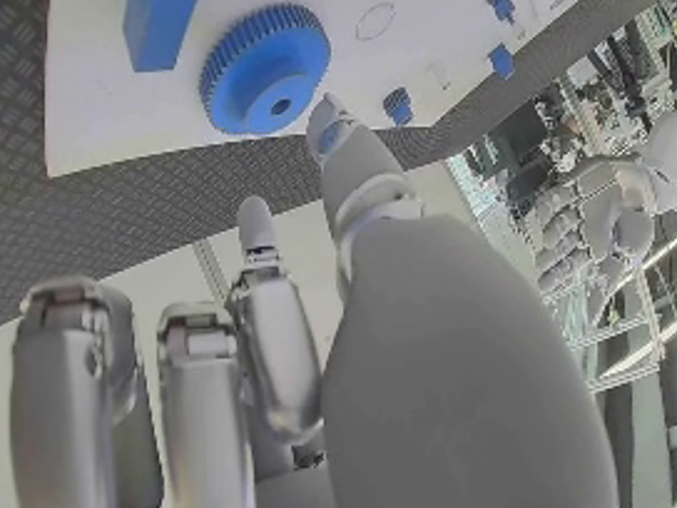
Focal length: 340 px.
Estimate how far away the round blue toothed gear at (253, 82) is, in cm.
13.2
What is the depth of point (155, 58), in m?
0.075
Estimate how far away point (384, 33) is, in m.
0.178
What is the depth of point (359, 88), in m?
0.225
